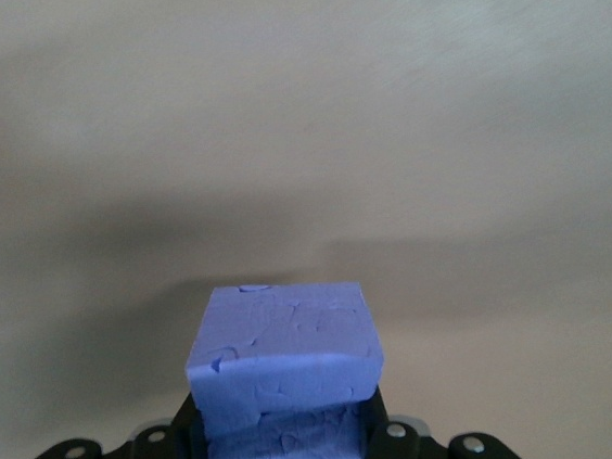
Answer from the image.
Q1. Estimate depth: the purple block at [285, 379].
A1. ~4.9 inches

Q2. In this picture, how far from the camera is point [75, 378]?
A2. ~11.3 inches

Q3. Point [225, 219] — depth?
A3. ~10.0 inches

